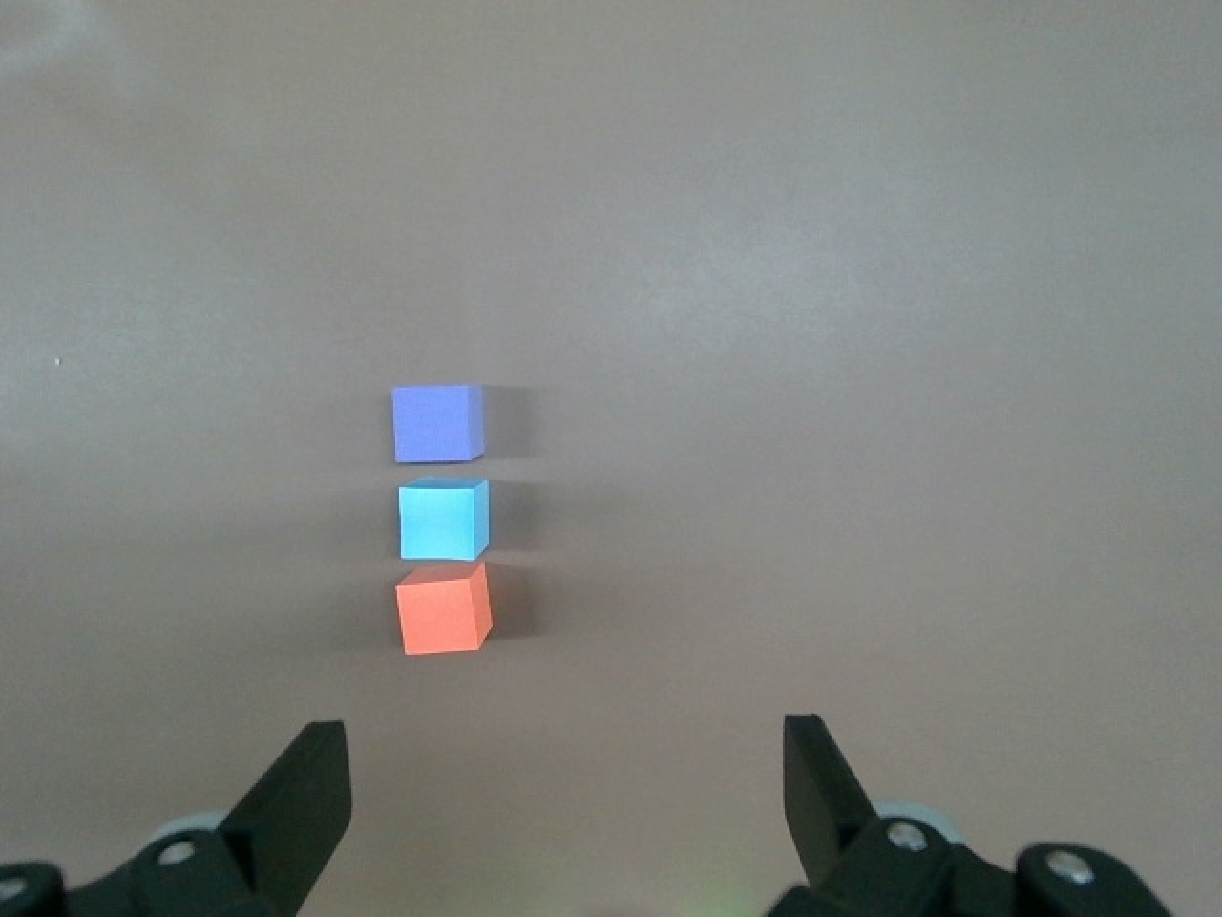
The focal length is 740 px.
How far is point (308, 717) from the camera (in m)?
0.685
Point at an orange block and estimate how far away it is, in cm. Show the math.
Location: (443, 597)
Edge pixels: (400, 613), (489, 603)
Size in the image = √((489 − 400)² + (613 − 603)²) = 90 px
Physical size ≈ 7.4 cm
Depth = focal length × physical size / size in the image = 740 × 7.4 / 90 = 60.8 cm
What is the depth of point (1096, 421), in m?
0.621
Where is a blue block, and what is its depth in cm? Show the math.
Location: (443, 511)
Edge pixels: (401, 519), (487, 519)
Size in the image = 487 − 401 = 86 px
Physical size ≈ 6.9 cm
Depth = focal length × physical size / size in the image = 740 × 6.9 / 86 = 59.4 cm
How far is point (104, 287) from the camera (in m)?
0.638
